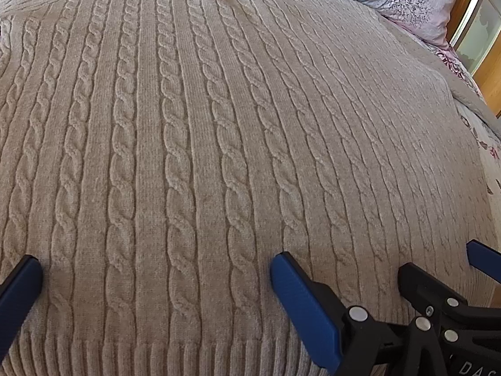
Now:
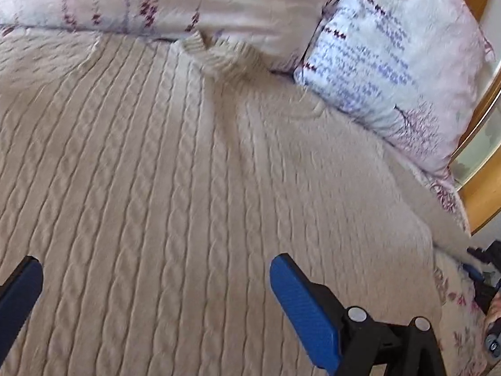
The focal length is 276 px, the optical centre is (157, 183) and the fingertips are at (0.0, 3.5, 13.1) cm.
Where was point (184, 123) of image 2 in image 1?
out of view
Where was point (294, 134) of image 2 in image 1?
[289, 1]
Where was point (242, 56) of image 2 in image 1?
out of view
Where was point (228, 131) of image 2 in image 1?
[228, 0]
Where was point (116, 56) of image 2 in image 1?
out of view
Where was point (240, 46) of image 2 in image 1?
out of view
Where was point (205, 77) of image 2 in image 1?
out of view
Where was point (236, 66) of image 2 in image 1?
out of view
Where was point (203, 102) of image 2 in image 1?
out of view
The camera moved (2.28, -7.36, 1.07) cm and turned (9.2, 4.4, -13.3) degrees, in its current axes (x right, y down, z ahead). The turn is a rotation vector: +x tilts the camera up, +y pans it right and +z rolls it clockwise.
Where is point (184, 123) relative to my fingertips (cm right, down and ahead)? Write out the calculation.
Same point in image 1: out of view, so can't triangulate
Depth by eye: about 22.7 cm
Right of the camera: about 2.3 cm
Down from the camera: about -5.1 cm
From the fingertips = (right, down, depth) - fingertips = (2.3, -5.1, 22.7) - (0.0, 3.5, 13.1) = (2.3, -8.6, 9.6) cm
Would closing now pinch that exact spot? no
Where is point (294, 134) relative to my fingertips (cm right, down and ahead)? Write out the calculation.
Same point in image 1: (289, 1)
Lens distortion: too large to triangulate
Depth by eye: about 25.4 cm
Right of the camera: about 14.1 cm
Down from the camera: about -5.0 cm
From the fingertips = (right, down, depth) - fingertips = (14.1, -5.0, 25.4) - (0.0, 3.5, 13.1) = (14.1, -8.5, 12.3) cm
Would closing now pinch that exact spot? no
